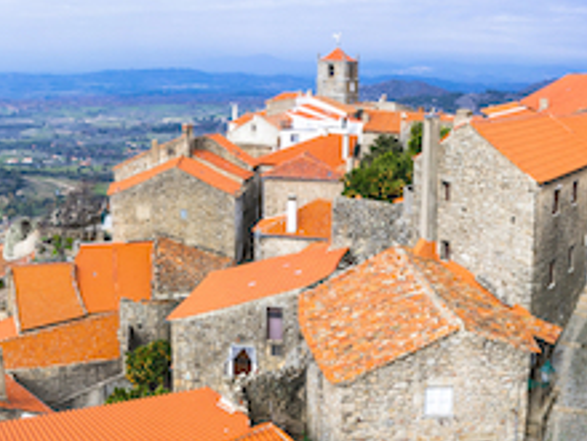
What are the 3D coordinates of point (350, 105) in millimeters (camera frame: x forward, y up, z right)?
(78047, 8957, 4569)

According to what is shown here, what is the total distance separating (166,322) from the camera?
3154 cm

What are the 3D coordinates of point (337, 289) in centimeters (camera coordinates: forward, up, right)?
(2179, -157, 99)

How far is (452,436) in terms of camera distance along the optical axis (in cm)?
1820

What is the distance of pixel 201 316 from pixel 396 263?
7151 mm

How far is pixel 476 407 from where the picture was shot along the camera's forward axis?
59.7ft

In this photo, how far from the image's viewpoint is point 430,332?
18.0m

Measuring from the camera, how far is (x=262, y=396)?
2091 cm

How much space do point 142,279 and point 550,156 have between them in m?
17.5

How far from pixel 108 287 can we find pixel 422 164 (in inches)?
581

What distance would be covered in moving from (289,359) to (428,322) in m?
5.03

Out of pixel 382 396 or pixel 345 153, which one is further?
pixel 345 153

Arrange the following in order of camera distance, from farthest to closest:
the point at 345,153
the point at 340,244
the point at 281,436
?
the point at 345,153 → the point at 340,244 → the point at 281,436

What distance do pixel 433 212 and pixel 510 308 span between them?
541 centimetres

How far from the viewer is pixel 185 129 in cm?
4885

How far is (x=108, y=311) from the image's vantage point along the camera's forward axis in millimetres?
35179

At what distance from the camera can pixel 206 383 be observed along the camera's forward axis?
87.5ft

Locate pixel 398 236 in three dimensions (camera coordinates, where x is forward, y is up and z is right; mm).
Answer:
(27808, -487, 3009)

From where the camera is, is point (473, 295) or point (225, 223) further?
point (225, 223)

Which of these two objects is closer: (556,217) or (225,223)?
(556,217)

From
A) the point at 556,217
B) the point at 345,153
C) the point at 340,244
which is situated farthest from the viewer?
the point at 345,153

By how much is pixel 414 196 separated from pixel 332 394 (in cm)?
1047

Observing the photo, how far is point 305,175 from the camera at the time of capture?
42764mm
